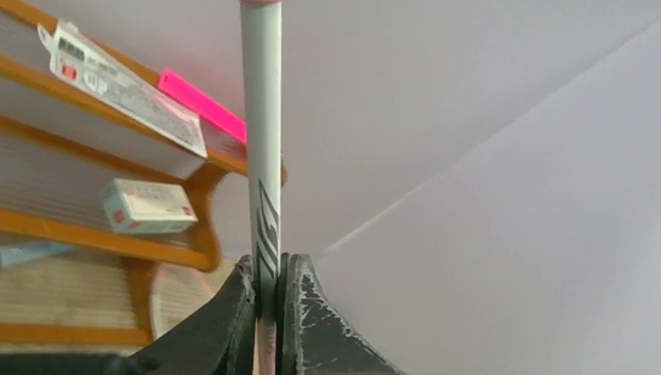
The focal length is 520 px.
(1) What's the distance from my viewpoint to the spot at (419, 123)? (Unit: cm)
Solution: Depth: 91.2 cm.
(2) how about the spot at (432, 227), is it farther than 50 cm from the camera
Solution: Yes.
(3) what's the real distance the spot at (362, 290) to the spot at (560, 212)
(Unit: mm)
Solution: Somewhere around 423 mm.
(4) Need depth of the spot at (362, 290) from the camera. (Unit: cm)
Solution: Roughly 112.1 cm from the viewpoint.
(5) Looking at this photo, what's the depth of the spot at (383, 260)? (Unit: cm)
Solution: 111.6 cm or so.
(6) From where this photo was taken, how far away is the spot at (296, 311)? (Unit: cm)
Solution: Close to 10.2 cm.
